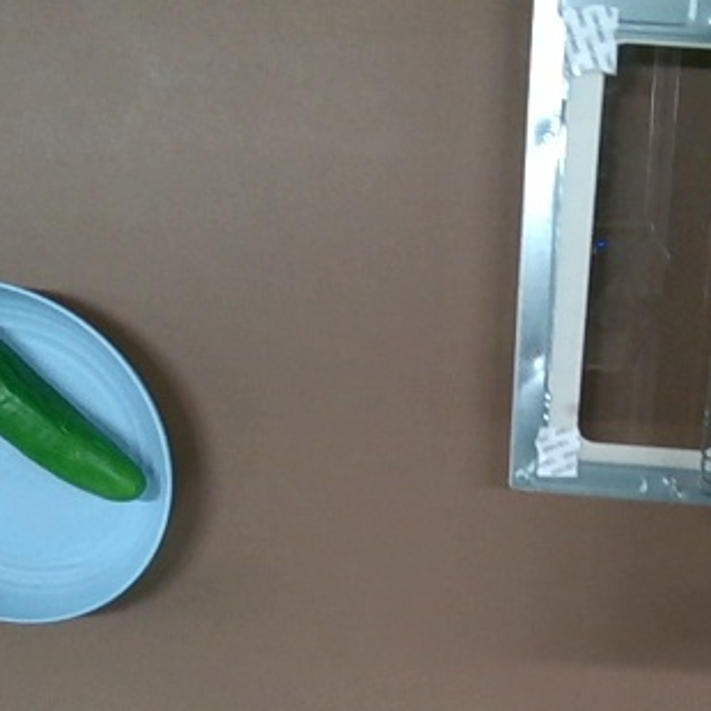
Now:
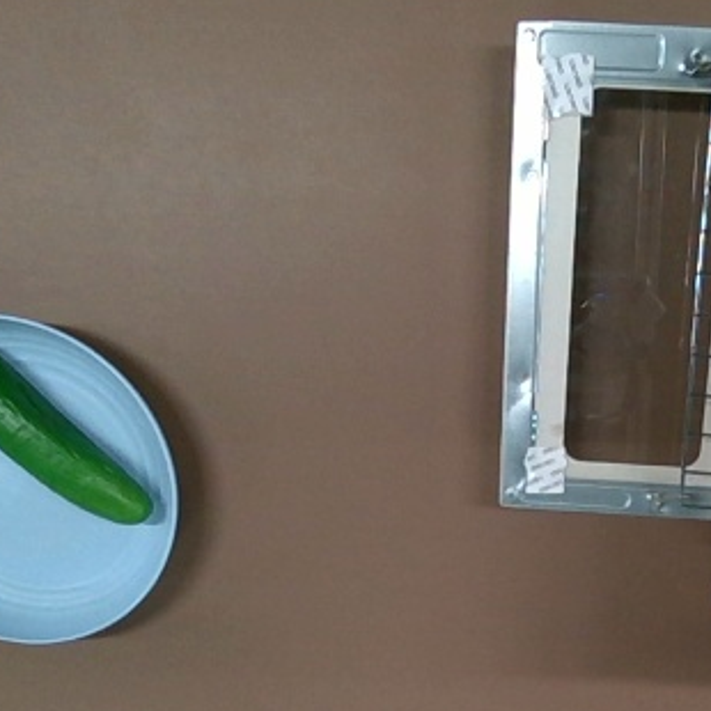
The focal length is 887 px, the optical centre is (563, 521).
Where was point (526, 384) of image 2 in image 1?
[539, 361]
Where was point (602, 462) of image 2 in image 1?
[617, 444]
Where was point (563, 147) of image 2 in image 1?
[583, 108]
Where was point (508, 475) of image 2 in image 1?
[518, 457]
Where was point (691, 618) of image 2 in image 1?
[706, 606]
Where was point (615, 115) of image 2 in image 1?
[640, 73]
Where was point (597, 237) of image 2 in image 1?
[616, 205]
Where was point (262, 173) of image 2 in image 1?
[260, 130]
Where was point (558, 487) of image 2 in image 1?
[571, 470]
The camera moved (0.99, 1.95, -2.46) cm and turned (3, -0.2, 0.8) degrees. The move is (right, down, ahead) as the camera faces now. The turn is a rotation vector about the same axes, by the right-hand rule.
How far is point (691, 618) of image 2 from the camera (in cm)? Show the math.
In image 1: (706, 606)
Lens distortion: small
Corrected for the turn = (706, 606) rotated by (-3, 0.2, -0.8) degrees = (712, 651)
Shift in y = 651 − 618 = 33 px
Pixels from centre = 651 − 521 = 130 px
Depth = (focal length × move down − pixels from centre × move ahead) / shift = (887 × 1.95 − 130 × (-2.46)) / 33 = (1729.65 − (-319.8)) / 33 = 2049.45 / 33 = 62.1 cm
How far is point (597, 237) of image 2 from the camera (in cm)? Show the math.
In image 1: (616, 205)
Lens distortion: small
Corrected for the turn = (616, 205) rotated by (-3, 0.2, -0.8) degrees = (614, 256)
Shift in y = 256 − 237 = 19 px
Pixels from centre = 256 − 521 = -265 px
Depth = (focal length × move down − pixels from centre × move ahead) / shift = (887 × 1.95 − (-265) × (-2.46)) / 19 = (1729.65 − 651.9) / 19 = 1077.75 / 19 = 56.7 cm
